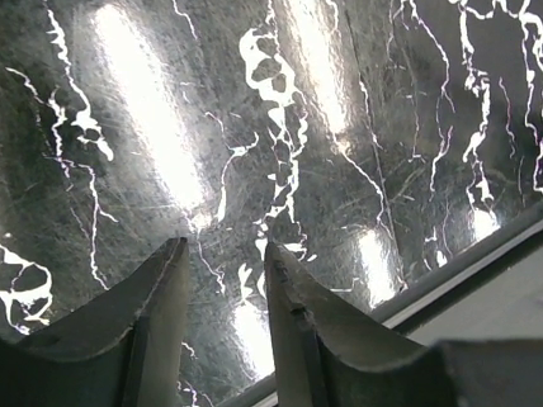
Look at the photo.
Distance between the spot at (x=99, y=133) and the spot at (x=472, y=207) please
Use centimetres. 25.8 centimeters.
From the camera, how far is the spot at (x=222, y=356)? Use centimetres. 29.9 centimeters.
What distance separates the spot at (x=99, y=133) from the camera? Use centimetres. 22.1 centimeters.
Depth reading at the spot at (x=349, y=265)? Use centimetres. 32.1 centimeters.
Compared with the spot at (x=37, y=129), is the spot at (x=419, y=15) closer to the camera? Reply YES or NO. NO.
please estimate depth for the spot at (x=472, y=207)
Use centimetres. 35.5 centimeters.
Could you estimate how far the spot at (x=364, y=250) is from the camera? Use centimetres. 32.2 centimeters.
